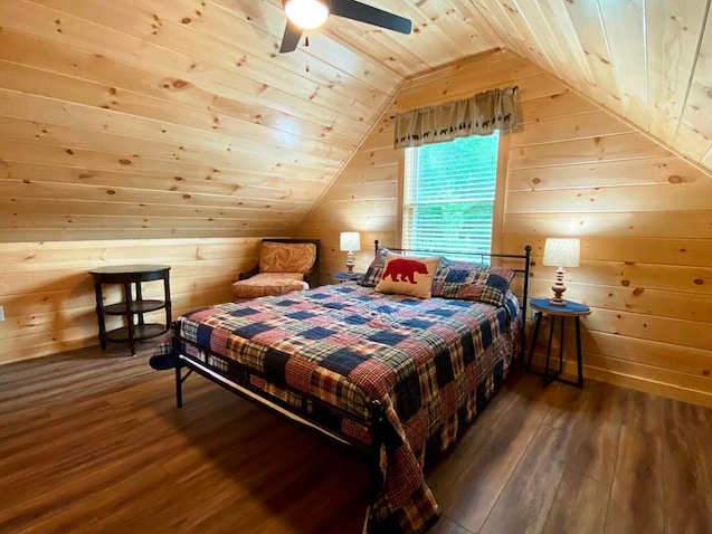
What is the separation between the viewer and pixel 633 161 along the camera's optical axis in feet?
7.87

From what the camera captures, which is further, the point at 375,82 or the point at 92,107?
the point at 375,82

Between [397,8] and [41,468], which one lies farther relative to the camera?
[397,8]

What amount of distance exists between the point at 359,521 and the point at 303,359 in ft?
2.25

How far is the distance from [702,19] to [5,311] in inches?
171

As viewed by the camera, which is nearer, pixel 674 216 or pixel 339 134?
pixel 674 216

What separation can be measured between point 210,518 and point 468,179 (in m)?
3.03

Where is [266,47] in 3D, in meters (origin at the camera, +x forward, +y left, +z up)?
(2.38, 0.61, 1.51)

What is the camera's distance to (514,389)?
253cm

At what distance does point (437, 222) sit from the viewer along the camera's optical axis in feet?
11.3

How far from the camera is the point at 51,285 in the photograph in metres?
3.06

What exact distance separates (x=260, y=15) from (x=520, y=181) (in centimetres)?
226

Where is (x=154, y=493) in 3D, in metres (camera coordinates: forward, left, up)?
(1.56, 0.90, -1.01)

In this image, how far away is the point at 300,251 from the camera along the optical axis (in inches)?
165

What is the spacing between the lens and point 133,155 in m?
2.57

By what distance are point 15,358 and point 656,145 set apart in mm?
5162

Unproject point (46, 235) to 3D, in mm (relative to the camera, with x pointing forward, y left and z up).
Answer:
(2966, 2639, 273)

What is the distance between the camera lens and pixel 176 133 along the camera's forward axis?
257cm

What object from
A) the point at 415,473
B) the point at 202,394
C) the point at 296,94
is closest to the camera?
the point at 415,473

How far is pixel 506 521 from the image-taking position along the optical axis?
4.64 ft

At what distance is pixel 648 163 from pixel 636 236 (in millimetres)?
493

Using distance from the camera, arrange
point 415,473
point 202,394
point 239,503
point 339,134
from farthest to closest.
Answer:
point 339,134
point 202,394
point 239,503
point 415,473

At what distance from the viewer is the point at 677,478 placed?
1644 millimetres
